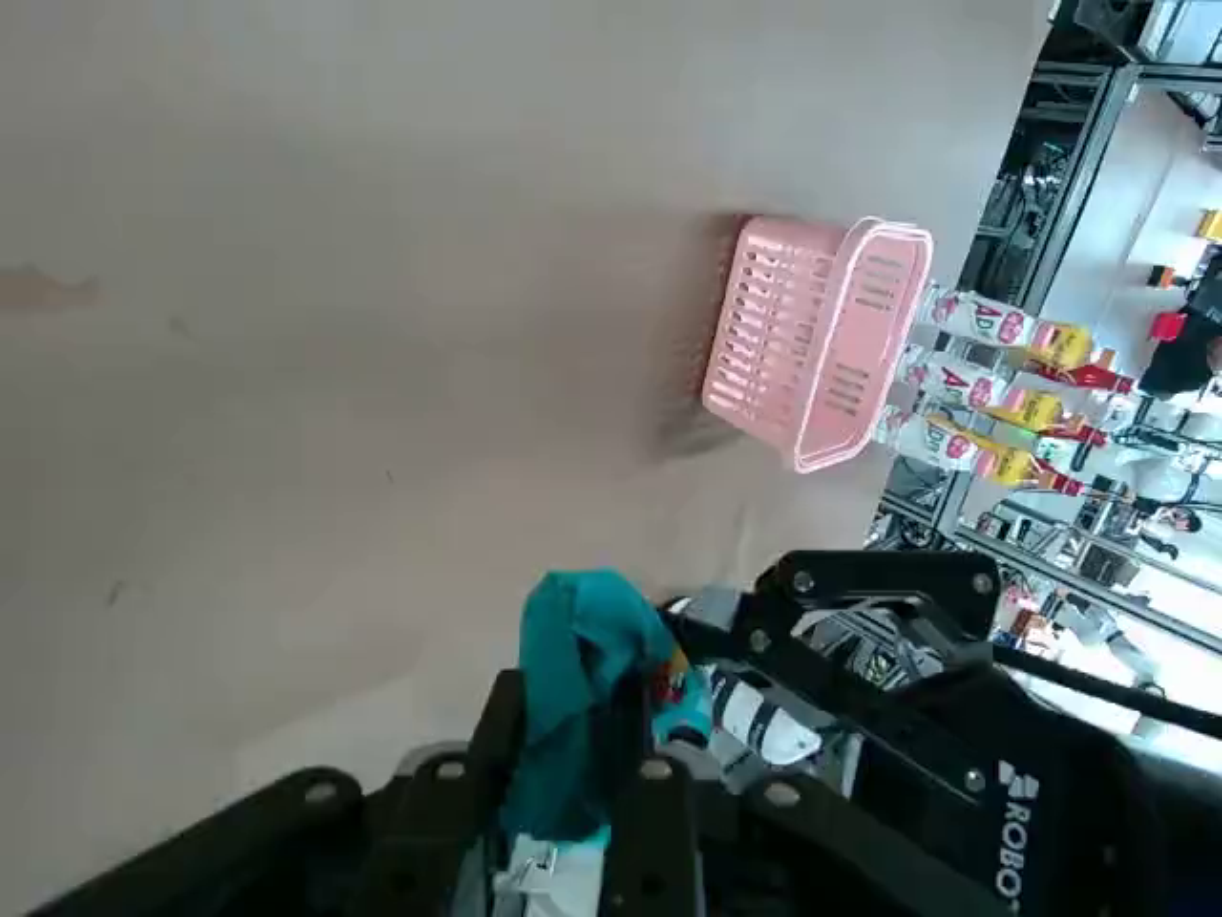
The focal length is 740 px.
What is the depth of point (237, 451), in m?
0.506
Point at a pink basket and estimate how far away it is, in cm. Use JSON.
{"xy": [821, 295], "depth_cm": 74.4}
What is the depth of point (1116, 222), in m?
2.098
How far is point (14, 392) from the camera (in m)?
0.402
